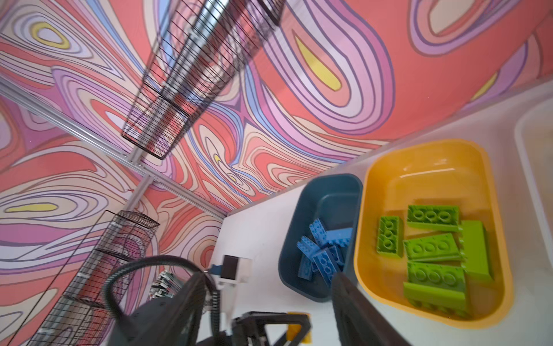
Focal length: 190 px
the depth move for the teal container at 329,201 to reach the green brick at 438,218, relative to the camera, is closer
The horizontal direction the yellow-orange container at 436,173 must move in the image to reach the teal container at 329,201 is left.
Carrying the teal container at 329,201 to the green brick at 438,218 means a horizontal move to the right in the frame.
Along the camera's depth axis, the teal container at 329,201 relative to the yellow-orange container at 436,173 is farther.
